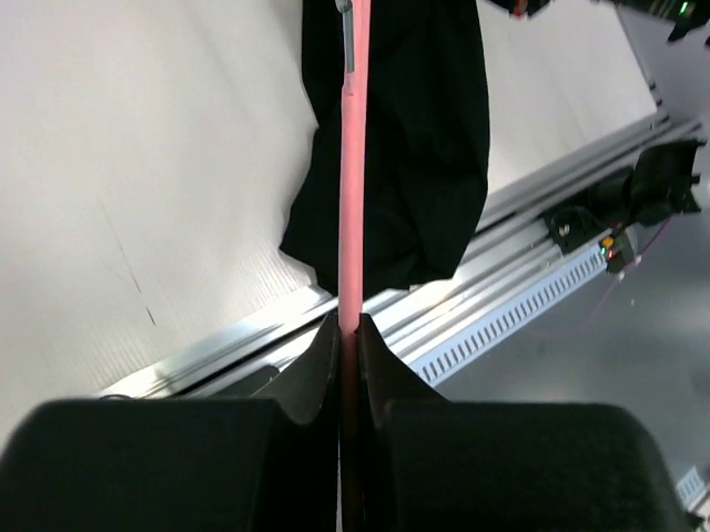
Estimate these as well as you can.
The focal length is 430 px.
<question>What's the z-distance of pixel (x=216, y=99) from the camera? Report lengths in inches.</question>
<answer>17.9 inches</answer>
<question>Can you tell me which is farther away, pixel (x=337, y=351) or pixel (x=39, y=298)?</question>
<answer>pixel (x=39, y=298)</answer>
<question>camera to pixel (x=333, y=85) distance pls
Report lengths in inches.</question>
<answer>19.3 inches</answer>
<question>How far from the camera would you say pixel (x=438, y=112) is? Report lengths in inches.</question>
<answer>17.6 inches</answer>
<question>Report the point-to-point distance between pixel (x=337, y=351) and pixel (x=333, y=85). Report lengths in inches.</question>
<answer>17.4 inches</answer>
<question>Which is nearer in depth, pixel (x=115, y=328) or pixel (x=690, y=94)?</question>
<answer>pixel (x=115, y=328)</answer>
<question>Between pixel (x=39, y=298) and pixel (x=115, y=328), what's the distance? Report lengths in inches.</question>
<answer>2.7 inches</answer>
